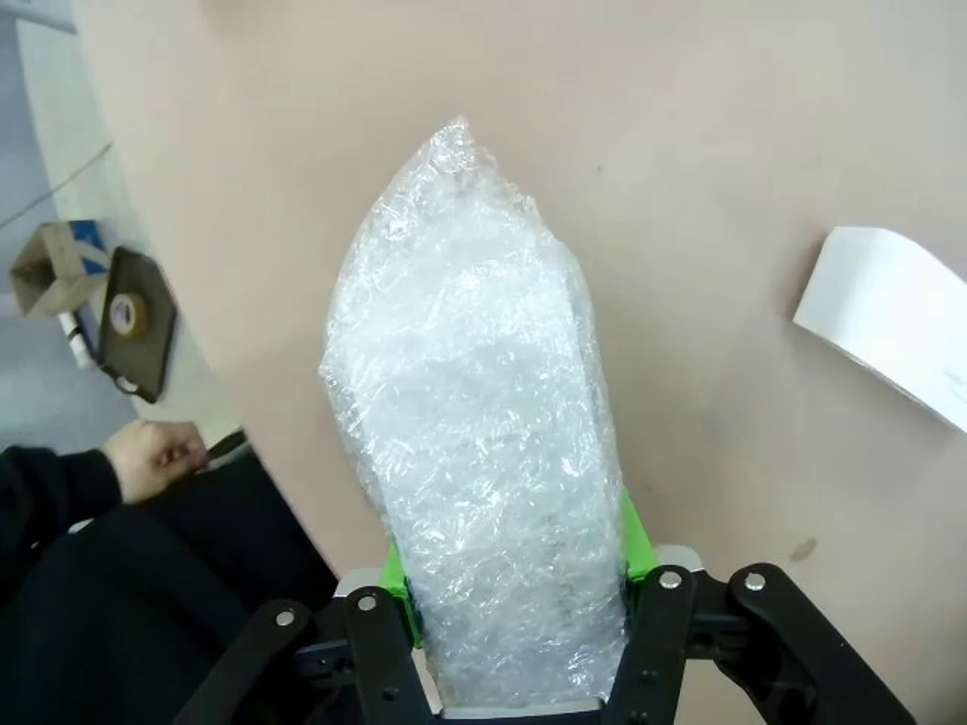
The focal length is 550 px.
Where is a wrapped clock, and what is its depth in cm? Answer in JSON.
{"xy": [485, 452], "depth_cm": 10.4}
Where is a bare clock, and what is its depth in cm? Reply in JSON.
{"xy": [892, 327], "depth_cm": 15.2}
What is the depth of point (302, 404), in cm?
27.2
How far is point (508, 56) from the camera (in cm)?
21.7
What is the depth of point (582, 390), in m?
0.102
